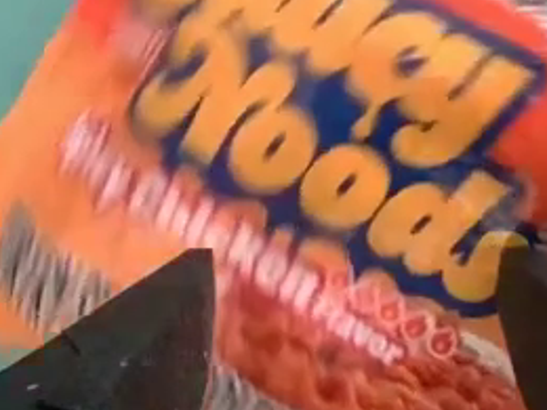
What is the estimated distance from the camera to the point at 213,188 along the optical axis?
12.1cm

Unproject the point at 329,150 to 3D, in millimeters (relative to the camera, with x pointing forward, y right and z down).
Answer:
(115, 9, -9)

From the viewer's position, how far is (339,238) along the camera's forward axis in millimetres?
115

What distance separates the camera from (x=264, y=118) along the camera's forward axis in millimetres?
118

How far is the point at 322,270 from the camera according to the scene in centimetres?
11.6

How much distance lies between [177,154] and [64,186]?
0.95 inches

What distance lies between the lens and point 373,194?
11.3 centimetres

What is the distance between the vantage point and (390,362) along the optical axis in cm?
11.4

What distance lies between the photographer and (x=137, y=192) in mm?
126

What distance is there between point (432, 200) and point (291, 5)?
0.134 feet

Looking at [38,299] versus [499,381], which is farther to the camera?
[38,299]

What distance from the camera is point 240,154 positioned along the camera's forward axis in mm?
120

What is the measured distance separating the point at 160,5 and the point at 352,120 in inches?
1.65

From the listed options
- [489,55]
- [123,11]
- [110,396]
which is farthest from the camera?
[123,11]

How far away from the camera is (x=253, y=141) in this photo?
119 mm

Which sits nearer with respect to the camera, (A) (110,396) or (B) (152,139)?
(A) (110,396)

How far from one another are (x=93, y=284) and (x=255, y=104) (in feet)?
0.147

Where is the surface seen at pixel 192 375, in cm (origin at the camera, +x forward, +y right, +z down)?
(9.4, -1.1, 2.3)

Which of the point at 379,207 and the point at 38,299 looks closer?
the point at 379,207

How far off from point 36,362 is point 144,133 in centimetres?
6.1

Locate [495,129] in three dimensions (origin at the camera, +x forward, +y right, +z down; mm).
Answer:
(106, 35, -12)

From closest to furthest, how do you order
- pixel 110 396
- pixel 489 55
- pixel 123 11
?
pixel 110 396 → pixel 489 55 → pixel 123 11

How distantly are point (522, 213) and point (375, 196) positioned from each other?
0.024 m
